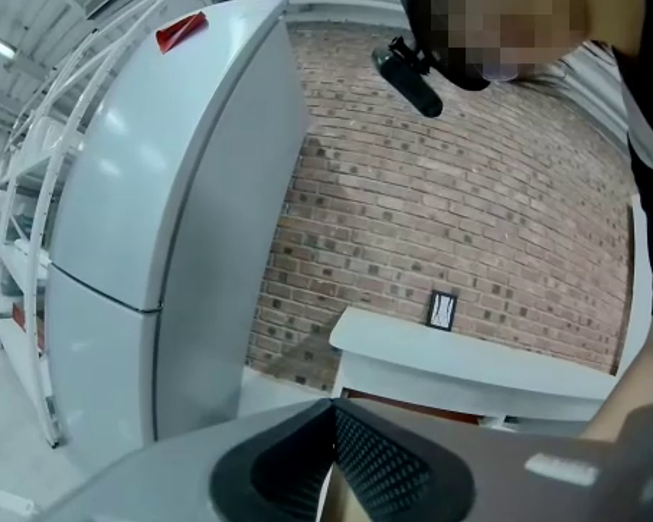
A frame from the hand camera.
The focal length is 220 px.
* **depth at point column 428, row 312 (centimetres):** 80
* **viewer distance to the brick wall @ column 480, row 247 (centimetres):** 83
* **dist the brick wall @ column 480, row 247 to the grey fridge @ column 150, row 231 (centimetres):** 109
